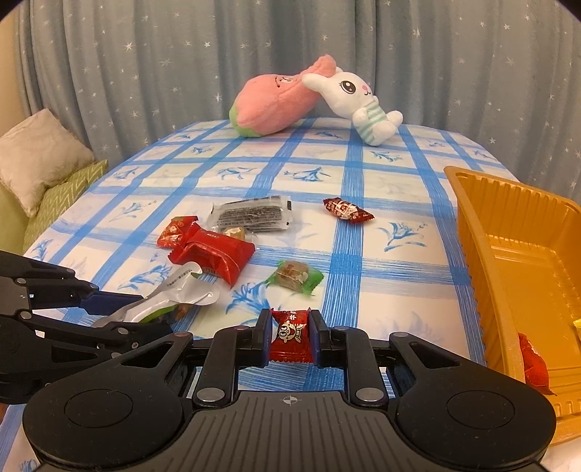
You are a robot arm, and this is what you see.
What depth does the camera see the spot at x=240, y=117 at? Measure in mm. About 433mm from the camera.
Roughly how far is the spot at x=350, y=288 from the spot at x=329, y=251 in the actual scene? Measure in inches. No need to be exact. Looks like 2in.
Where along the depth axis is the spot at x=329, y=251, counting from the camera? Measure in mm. About 246mm from the camera.
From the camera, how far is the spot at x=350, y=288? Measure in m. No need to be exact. The depth is 0.21m.
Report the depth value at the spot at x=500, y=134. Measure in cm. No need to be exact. Close to 55cm.
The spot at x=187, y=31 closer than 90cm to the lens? yes
